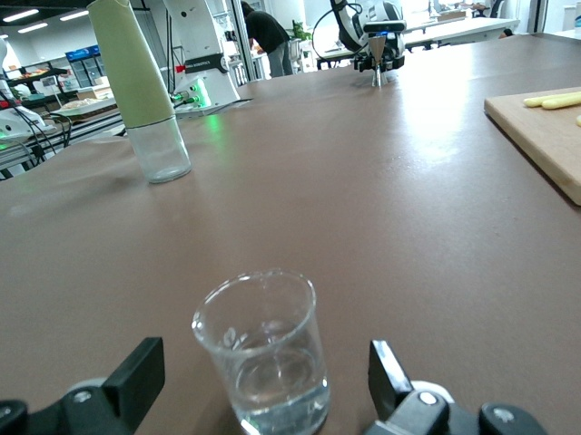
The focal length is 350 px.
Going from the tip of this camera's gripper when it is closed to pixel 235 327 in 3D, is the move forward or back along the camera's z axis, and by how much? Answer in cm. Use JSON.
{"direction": "forward", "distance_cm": 2.9}

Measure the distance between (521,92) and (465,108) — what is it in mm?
117

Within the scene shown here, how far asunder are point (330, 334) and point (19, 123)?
1.664 meters

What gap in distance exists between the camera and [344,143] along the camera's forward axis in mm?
513

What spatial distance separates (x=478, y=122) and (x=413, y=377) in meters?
0.434

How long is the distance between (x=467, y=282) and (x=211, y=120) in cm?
82.6

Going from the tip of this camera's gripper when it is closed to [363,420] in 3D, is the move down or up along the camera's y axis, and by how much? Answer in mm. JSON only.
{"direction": "down", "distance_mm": 27}

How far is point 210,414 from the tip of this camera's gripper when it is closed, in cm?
4.4

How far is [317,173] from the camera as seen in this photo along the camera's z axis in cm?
42.6

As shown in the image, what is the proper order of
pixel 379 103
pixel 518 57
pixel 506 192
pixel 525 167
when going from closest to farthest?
1. pixel 506 192
2. pixel 525 167
3. pixel 379 103
4. pixel 518 57

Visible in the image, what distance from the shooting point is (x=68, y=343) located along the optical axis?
0.230 meters

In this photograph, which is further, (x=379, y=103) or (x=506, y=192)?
(x=379, y=103)

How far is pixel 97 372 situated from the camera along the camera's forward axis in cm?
20.3

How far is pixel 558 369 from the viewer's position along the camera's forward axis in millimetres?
153

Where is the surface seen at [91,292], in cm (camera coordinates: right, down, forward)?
(-16.3, 5.9, 28.1)

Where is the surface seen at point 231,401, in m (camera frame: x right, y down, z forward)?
(-0.029, 0.086, 0.164)

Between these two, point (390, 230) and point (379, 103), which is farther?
point (379, 103)

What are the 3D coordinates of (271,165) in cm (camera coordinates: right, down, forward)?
(-2.9, -7.4, 48.4)

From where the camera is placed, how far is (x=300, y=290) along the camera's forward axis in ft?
0.748

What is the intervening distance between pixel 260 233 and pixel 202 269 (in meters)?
0.063

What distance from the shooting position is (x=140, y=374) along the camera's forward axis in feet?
0.411

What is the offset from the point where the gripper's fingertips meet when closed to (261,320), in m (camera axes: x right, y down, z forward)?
(-0.007, -0.001, 0.039)

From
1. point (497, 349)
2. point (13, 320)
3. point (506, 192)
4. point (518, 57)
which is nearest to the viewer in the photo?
point (497, 349)

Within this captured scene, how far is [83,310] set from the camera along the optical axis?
0.261 m

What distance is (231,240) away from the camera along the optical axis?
315mm

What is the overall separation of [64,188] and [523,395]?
66.0cm

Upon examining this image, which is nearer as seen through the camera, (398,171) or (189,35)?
(398,171)
